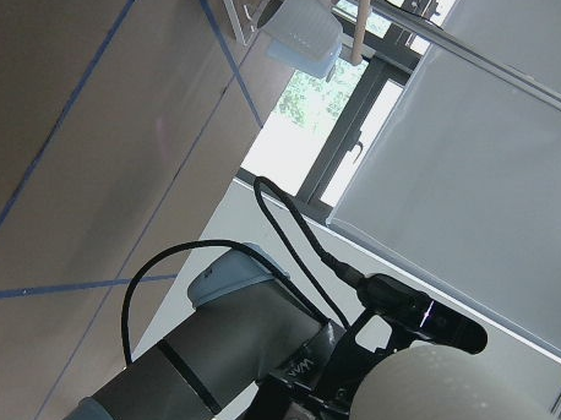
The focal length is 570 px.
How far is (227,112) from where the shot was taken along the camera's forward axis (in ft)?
3.36

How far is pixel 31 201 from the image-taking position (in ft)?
1.89

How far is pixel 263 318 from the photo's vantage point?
0.49 m

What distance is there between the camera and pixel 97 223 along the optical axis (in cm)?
75.1

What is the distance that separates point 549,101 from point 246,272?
107.4 centimetres

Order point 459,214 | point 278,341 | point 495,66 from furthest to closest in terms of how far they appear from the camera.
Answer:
1. point 459,214
2. point 495,66
3. point 278,341

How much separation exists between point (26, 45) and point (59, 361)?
0.59 meters

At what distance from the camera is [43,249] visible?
0.65m

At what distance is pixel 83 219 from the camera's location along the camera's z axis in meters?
0.71

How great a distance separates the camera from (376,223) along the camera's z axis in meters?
2.59

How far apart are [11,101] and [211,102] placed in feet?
1.54

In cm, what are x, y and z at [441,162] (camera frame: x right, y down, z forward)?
(73.6, -21.9, 257.3)

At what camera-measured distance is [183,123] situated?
2.792ft

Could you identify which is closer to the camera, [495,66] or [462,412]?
[462,412]

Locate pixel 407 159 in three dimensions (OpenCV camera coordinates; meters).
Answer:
(0.582, -0.231, 2.592)

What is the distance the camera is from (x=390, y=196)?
2.59 meters

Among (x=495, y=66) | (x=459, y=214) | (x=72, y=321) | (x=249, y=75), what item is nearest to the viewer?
(x=72, y=321)

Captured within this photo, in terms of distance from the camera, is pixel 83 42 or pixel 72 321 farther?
pixel 72 321

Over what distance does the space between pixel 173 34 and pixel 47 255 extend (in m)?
0.29

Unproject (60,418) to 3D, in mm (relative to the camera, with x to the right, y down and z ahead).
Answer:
(-397, 378, 1046)

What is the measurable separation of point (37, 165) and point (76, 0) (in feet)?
0.53

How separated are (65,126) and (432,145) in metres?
2.22

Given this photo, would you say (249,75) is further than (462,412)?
Yes
